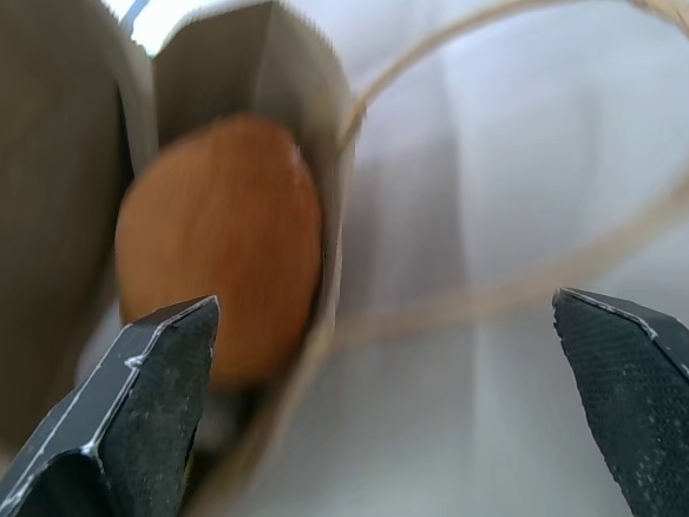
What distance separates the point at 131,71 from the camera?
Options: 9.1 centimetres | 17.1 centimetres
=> 17.1 centimetres
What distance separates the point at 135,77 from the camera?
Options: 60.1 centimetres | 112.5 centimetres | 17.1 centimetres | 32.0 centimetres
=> 17.1 centimetres
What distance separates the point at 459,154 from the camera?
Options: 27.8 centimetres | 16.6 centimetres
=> 16.6 centimetres
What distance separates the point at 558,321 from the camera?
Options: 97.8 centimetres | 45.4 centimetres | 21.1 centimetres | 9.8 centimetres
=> 9.8 centimetres
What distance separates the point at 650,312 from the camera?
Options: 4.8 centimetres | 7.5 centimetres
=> 7.5 centimetres
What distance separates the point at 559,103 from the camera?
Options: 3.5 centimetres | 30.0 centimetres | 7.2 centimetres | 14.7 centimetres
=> 14.7 centimetres
